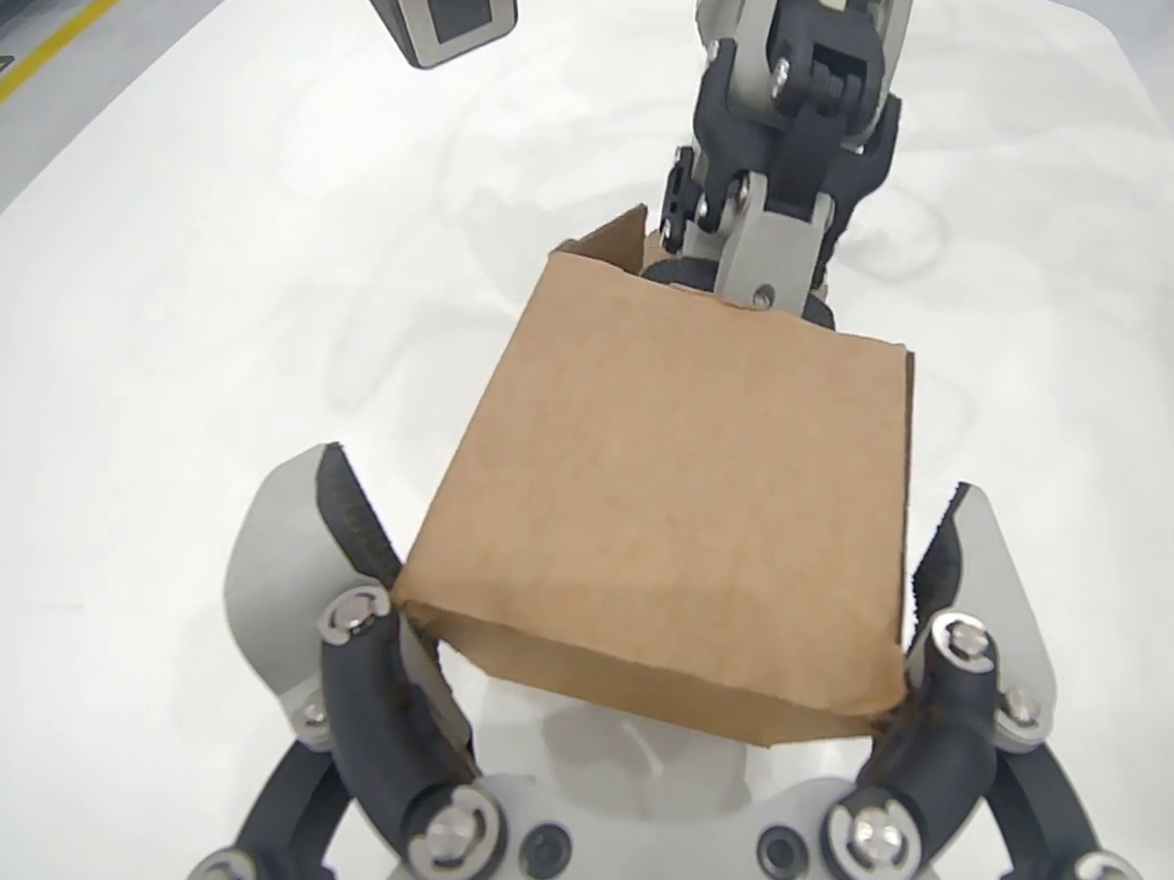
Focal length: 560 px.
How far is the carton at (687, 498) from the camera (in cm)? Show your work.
True size ≈ 8.0 cm
Edges: (480, 399), (901, 602)
Size in pixels = √((901 − 480)² + (602 − 399)²) = 467 px
Distance = focal length × true size / size in pixels = 560 × 8.0 / 467 = 9.6 cm
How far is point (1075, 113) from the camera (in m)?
0.341
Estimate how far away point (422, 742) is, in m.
0.069
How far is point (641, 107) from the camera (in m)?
0.282
